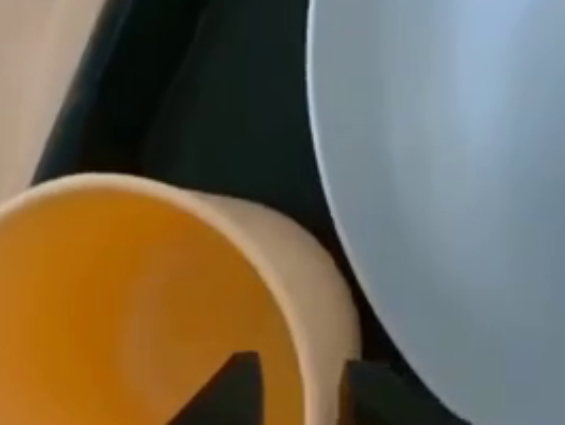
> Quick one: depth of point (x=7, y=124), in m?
I'd say 0.240 m.
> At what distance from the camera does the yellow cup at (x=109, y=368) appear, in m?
It's about 0.195 m away.
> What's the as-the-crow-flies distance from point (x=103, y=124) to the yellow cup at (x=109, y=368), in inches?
The distance is about 2.9 in.
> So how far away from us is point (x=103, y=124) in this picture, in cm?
Maybe 21.2 cm.
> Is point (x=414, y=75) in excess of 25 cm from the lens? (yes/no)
No.
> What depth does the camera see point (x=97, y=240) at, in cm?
Roughly 17.6 cm.
